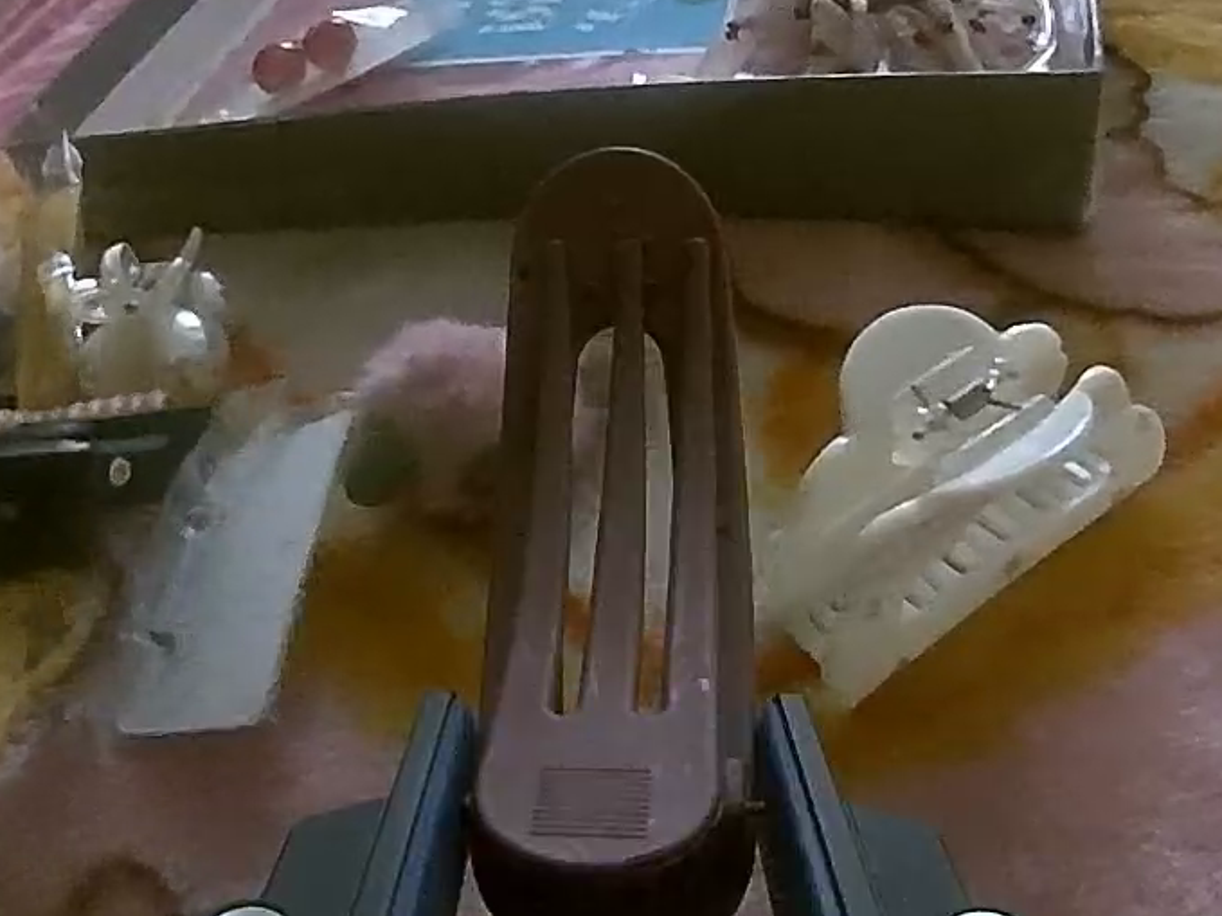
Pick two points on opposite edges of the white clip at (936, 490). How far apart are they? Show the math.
True size ≈ 4.2 cm
Edges: (842, 367), (1007, 583)
Size in pixels = √((1007 - 842)² + (583 - 367)²) = 272 px
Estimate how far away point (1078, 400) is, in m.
0.152
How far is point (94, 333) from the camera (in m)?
0.236
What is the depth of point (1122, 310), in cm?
20.9
